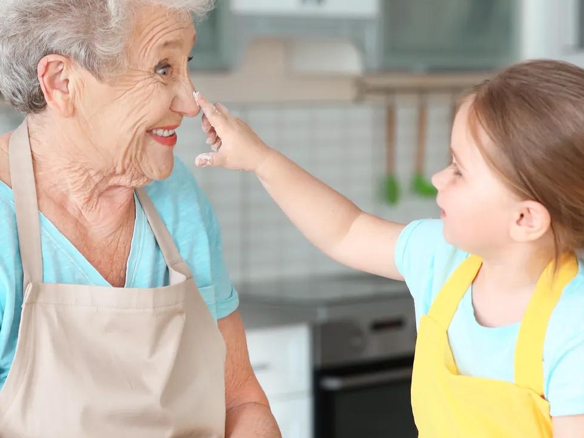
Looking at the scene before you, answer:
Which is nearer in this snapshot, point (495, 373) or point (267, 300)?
point (495, 373)

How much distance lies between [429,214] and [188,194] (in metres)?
2.97

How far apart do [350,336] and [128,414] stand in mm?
2092

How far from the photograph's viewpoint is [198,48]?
361 centimetres

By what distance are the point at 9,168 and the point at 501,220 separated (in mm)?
559

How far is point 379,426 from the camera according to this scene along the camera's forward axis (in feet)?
12.1

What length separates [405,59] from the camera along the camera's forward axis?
4177mm

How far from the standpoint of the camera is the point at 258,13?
3.80 m

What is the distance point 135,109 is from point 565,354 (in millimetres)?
552

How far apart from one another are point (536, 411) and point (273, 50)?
283 cm

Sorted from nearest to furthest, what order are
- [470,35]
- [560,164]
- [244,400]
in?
1. [560,164]
2. [244,400]
3. [470,35]

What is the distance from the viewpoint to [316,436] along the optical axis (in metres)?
3.57

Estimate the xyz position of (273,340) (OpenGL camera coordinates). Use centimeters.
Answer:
(-5, -30, -343)

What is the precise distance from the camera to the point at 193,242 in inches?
68.9

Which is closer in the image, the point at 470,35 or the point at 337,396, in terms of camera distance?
the point at 337,396

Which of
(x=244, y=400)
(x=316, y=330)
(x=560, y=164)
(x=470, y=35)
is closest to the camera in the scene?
(x=560, y=164)

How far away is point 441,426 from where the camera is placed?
1651mm

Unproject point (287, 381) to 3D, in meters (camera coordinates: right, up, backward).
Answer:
(-0.01, -0.40, -3.47)

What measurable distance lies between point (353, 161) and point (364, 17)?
1.98 ft

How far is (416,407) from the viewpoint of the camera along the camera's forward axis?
5.60ft

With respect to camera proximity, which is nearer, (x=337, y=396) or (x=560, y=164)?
(x=560, y=164)

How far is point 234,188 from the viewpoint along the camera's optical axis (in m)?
4.19

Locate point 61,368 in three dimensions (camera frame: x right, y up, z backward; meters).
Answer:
(-0.25, -0.16, -1.51)
